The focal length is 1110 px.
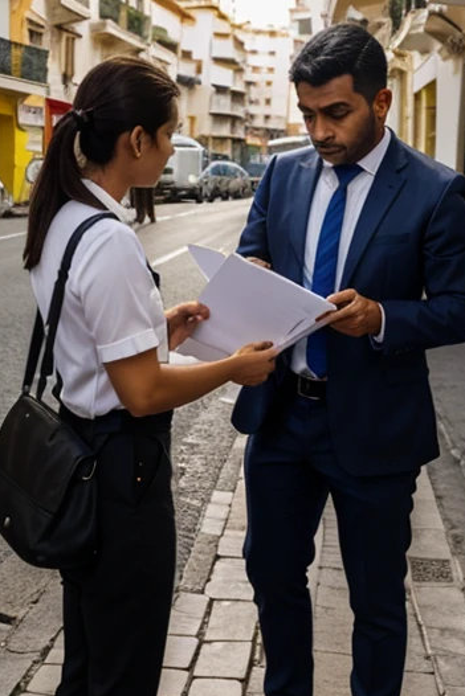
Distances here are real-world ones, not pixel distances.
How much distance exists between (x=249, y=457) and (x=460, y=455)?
3786 mm

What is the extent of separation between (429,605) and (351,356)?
1.78m

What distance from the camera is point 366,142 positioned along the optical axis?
280cm

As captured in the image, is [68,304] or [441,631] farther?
[441,631]

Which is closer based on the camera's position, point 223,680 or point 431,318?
point 431,318

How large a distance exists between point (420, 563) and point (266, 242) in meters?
2.16

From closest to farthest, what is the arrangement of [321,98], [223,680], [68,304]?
[68,304], [321,98], [223,680]

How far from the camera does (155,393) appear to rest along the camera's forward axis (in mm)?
2200

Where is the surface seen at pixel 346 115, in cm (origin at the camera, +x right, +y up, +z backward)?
(28, 57, -275)

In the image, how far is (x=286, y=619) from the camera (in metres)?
3.03

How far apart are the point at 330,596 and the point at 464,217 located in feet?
6.40

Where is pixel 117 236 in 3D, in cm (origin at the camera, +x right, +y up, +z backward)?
(-22, 21, -213)

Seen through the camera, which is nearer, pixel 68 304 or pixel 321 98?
pixel 68 304

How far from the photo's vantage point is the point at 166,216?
102ft

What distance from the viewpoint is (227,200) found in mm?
47343

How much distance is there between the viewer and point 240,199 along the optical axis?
4988 centimetres

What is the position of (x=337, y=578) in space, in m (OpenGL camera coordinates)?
(0.42, -0.93, -4.43)

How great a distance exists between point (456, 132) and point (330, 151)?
54.0 ft

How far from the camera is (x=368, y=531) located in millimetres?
2872

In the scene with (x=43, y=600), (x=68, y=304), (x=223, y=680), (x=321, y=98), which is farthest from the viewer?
(x=43, y=600)

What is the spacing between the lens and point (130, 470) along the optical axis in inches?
88.6

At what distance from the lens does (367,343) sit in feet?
9.25

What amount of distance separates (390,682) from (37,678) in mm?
1219
